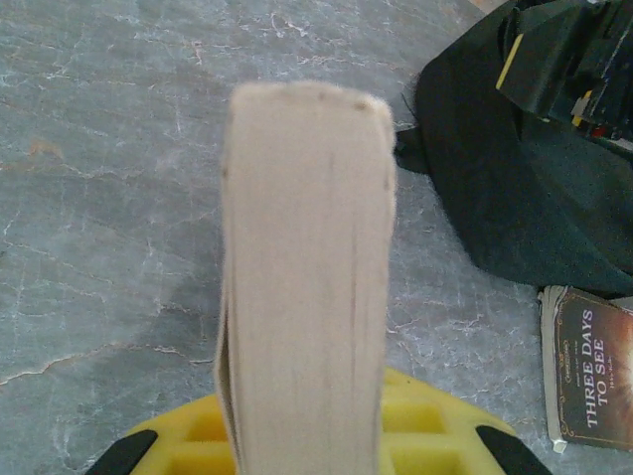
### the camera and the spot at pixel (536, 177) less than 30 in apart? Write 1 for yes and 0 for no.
1

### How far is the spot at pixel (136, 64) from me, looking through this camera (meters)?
0.29

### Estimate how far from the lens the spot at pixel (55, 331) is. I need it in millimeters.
220

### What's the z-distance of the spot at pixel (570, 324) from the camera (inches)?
15

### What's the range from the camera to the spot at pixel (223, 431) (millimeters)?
65

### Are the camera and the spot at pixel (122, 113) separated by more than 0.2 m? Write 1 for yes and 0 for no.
1

